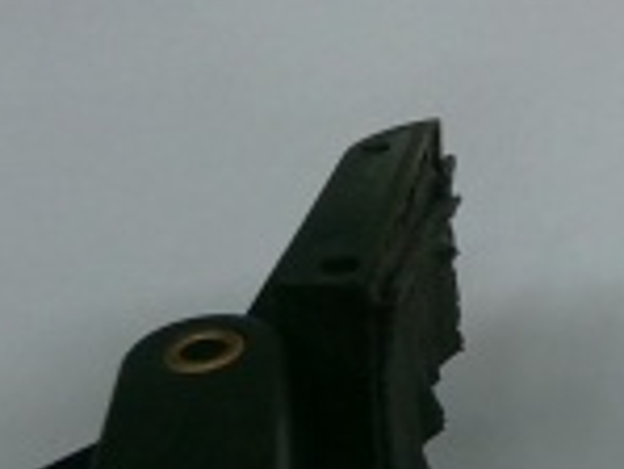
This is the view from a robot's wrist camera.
### Determine whether the spot at pixel (261, 232) is positioned at a distance of less than 40 cm from the camera.
yes

### From this vantage point, how far off is the spot at pixel (152, 286)? Report lengths in cm.
17.0

### Distance of the spot at pixel (513, 437) from the lens? Report lengths in cm.
14.7

### Depth reading at the spot at pixel (387, 94)? Report lengths in cm.
19.1

### The spot at pixel (43, 207) closer than 8 cm to the lens?
no

### Check whether the distance from the camera to the spot at pixel (232, 161) is below 28 cm.
yes

### From this vantage point, how far off is the spot at pixel (533, 257)? Report lengths in cm.
16.5

